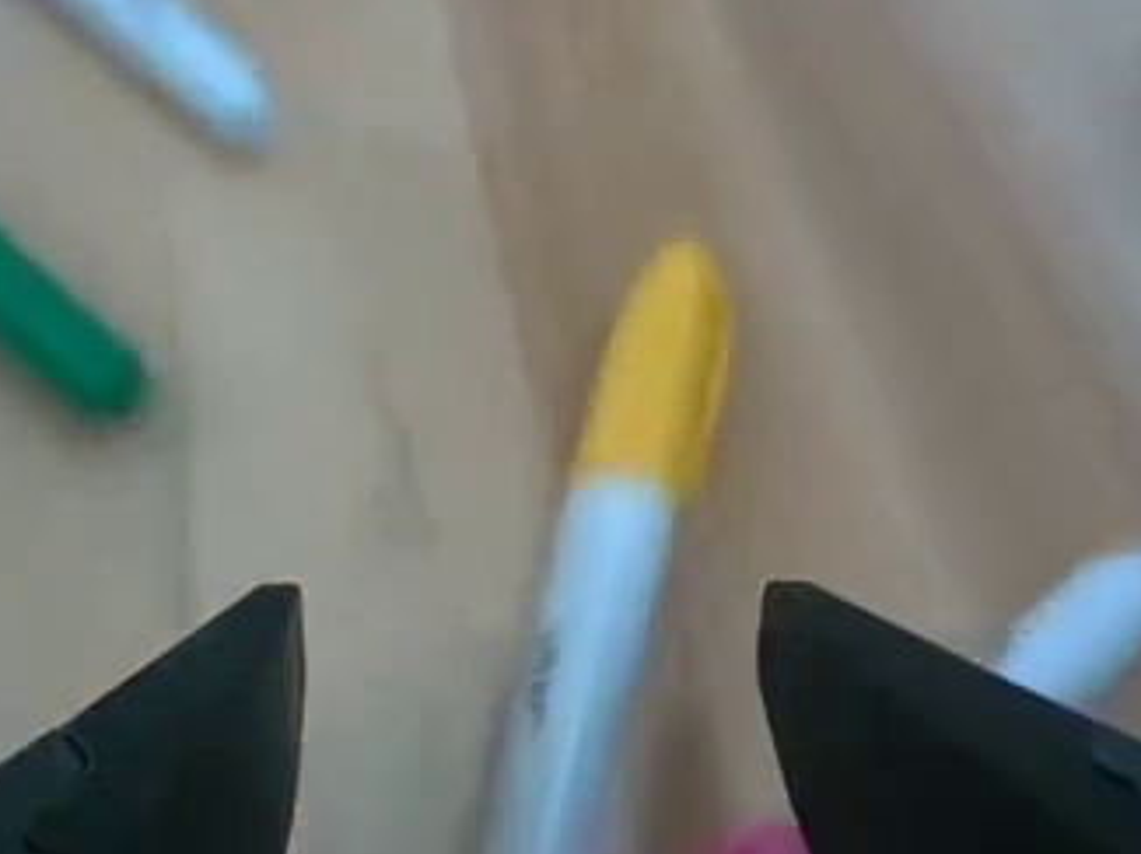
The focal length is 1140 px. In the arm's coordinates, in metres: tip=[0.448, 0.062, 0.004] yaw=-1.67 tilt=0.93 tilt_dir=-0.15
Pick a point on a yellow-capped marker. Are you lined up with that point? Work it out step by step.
Yellow-capped marker: at (589, 603)
Spot straight below the gripper: (514, 673)
Offset right in the picture ≈ 0.007 m
Offset up in the picture ≈ 0.007 m
Picture right, in the arm's axes = (cos(yaw), sin(yaw)) = (cos(-1.67), sin(-1.67)) = (-0.099, -0.995)
Picture up, in the arm's axes = (-sin(yaw), cos(yaw)) = (0.995, -0.099)
Move = offset right × picture right + offset up × picture up = 0.007 × (-0.099, -0.995) + 0.007 × (0.995, -0.099) = (0.006, -0.008) m
New position = tip + move = (0.448, 0.062) + (0.006, -0.008) = (0.454, 0.054) m
Length of the move = √(0.006² + (-0.008)²) = 0.010 m
Lined up (within 0.02 m)? 0.010 < 0.02, so yes
